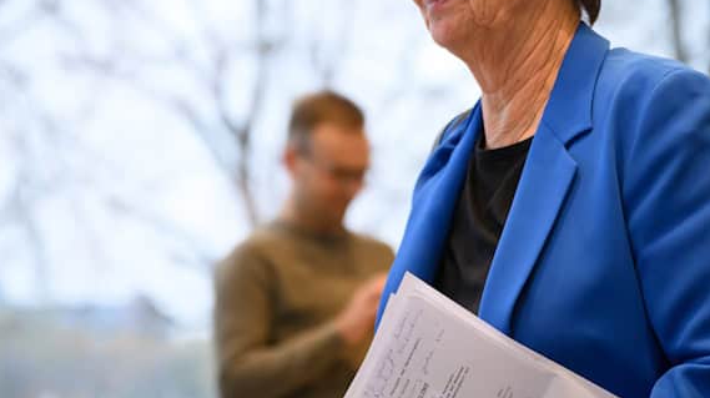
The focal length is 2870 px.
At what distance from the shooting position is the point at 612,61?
313cm

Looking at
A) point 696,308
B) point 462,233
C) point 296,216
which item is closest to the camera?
point 696,308

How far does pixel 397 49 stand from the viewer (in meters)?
8.43

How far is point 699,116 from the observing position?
2.83m

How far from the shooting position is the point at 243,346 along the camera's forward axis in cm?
687

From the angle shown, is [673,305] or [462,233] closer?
[673,305]

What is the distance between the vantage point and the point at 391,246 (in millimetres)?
7672

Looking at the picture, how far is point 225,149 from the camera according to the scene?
315 inches

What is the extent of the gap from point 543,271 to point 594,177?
111 mm

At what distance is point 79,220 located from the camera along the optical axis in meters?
7.58

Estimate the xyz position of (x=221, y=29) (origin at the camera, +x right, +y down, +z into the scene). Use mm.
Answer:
(-372, -473, 8007)

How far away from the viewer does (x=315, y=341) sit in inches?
266

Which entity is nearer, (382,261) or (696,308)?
(696,308)

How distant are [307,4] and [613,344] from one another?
215 inches

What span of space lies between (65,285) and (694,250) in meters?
4.96

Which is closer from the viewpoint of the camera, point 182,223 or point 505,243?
point 505,243

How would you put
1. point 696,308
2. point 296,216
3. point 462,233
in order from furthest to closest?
point 296,216 → point 462,233 → point 696,308

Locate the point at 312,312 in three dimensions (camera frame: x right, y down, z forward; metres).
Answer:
(-0.10, 0.28, 7.07)

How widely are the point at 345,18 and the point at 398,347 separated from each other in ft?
17.7

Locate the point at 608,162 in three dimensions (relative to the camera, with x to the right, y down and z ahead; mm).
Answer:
(256, -37, 2898)

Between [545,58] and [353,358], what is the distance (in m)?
3.57

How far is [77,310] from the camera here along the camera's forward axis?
761cm

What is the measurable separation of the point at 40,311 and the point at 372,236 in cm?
89
